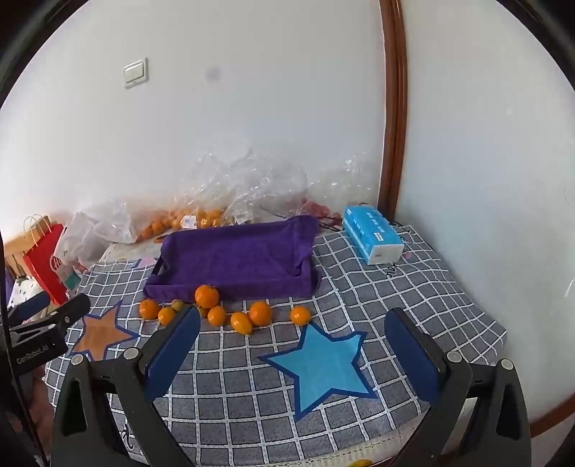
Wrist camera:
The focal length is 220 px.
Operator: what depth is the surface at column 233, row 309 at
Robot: 37.3 centimeters or so.
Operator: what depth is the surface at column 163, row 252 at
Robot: 46.5 centimeters or so.
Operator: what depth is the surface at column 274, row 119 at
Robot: 58.6 centimeters or so.
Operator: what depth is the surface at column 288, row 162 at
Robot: 65.9 centimeters or so.
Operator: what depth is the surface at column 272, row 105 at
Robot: 56.4 centimeters or so.
